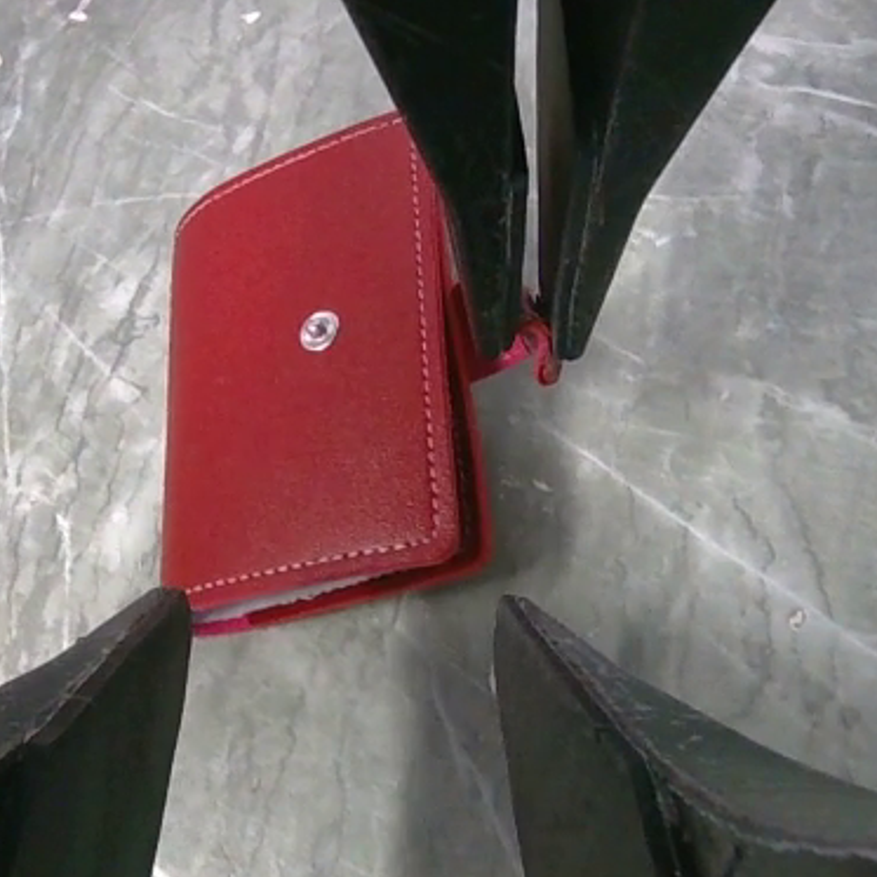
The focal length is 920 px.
Operator: please estimate depth for the card holder
No need to be exact. Tell me briefly.
Robot: Estimated at 17 cm.
Operator: How much does the card holder measure along its longest side? No need to be exact. Tell me briefly.
Robot: It comes to about 10 cm.
